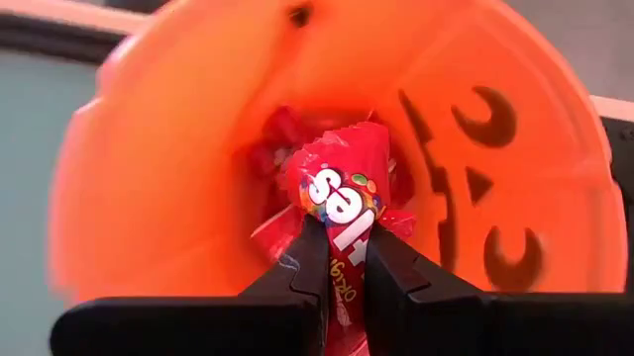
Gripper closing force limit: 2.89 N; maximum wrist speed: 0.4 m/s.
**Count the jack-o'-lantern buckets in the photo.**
There is one jack-o'-lantern bucket.

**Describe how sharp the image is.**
The image is somewhat soft, with noticeable blur in places.

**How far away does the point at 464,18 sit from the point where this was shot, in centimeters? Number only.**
11.8

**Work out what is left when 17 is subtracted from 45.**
Subtracting 17 from 45 leaves 28.

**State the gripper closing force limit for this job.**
2.89 N

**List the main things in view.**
Orange pumpkin bucket, red candy packets, black gripper fingers

